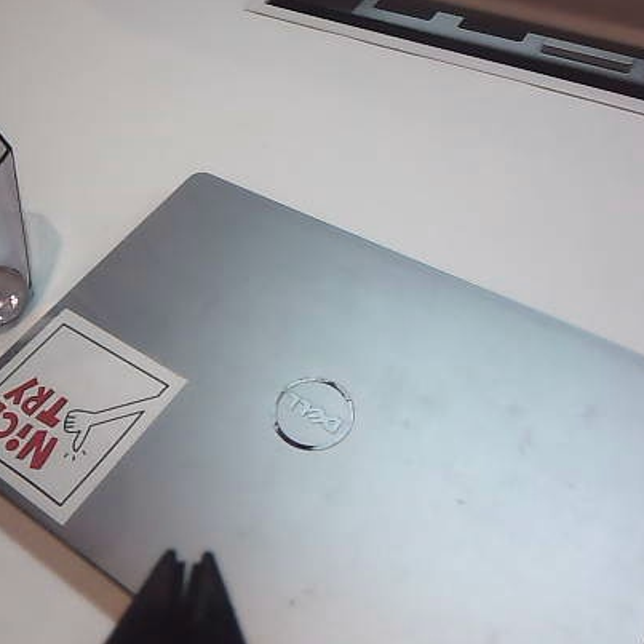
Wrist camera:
Compared with the laptop at (438, 484), which side edge of the frame is the white sticker at (77, 397) closer to, right or left? Left.
Which side of the laptop at (438, 484) needs a block so the white sticker at (77, 397) can't slide sideways into it, left or right, from the camera's view? Left.
